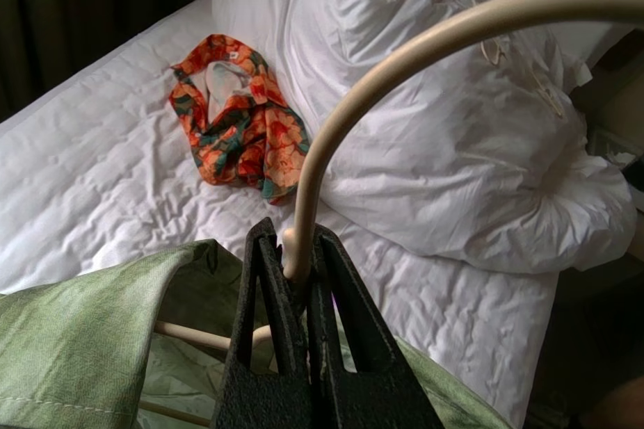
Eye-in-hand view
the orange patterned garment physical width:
22.2 centimetres
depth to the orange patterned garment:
89.0 centimetres
